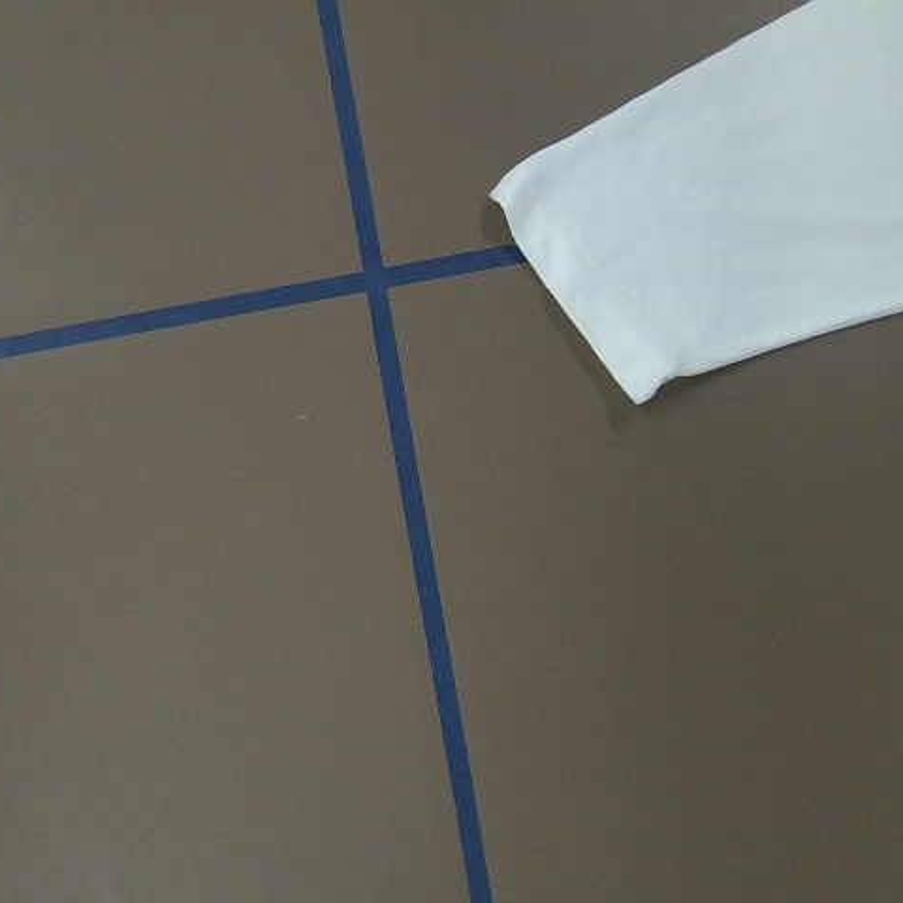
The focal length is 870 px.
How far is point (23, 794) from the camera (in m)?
0.43
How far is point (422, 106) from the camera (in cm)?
42.9
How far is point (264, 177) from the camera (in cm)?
43.2
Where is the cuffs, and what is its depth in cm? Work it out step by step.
Position in the image: (591, 305)
Endpoints: (501, 183), (656, 388)
Span in the image = sqrt((656 - 501)^2 + (388 - 183)^2) = 257 px
True span: about 12.3 cm
Depth = focal length * true span / span in the image = 870 * 12.3 / 257 = 41.6 cm
